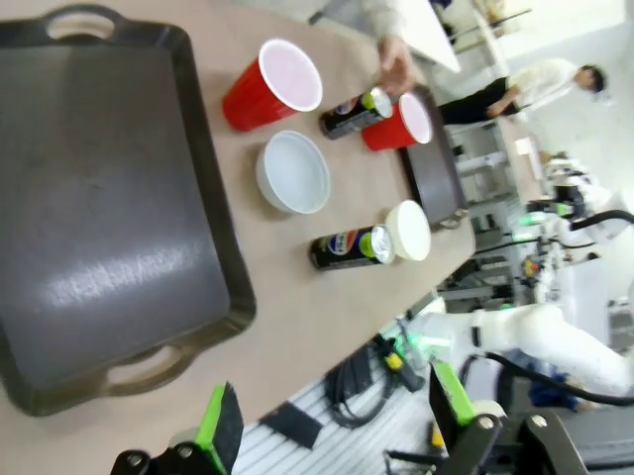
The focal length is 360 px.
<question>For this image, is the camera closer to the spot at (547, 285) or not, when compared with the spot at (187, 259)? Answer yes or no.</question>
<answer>No.</answer>
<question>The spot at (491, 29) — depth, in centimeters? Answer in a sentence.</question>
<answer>The depth is 260.6 cm.</answer>
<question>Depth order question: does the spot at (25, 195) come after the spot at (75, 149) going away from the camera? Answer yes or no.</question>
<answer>No.</answer>
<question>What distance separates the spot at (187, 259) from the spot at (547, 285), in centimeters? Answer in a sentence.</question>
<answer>I'd say 199.2 cm.</answer>
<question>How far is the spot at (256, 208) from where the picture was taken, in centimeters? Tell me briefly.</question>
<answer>44.3 cm.</answer>
